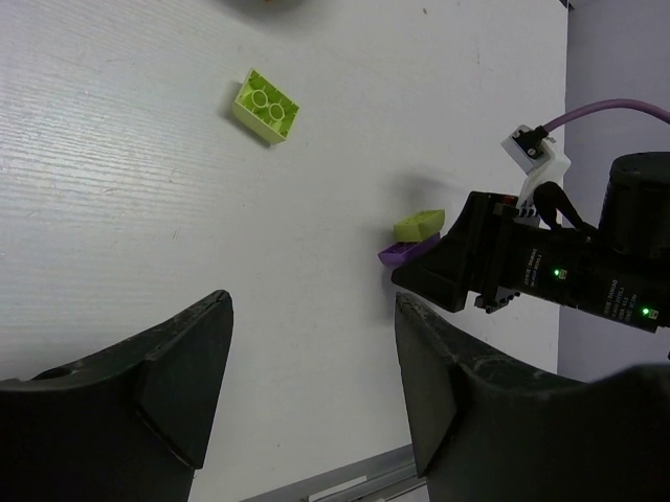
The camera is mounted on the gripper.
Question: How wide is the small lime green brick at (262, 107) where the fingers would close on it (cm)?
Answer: 4.5

